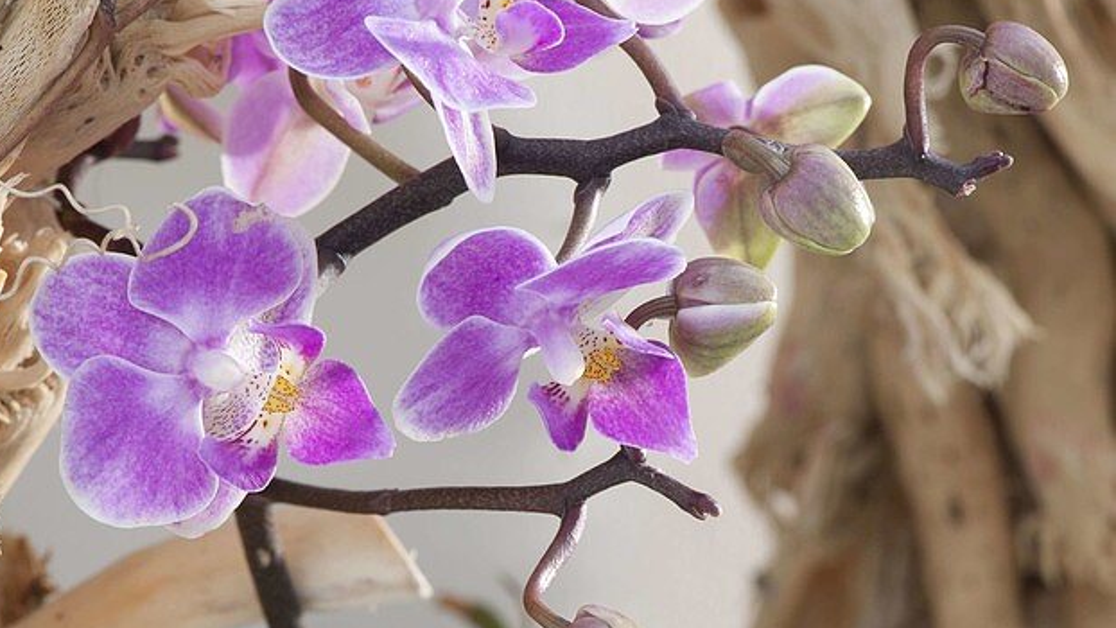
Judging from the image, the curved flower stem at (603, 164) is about 105 mm long.
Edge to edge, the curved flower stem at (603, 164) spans 5 mm.
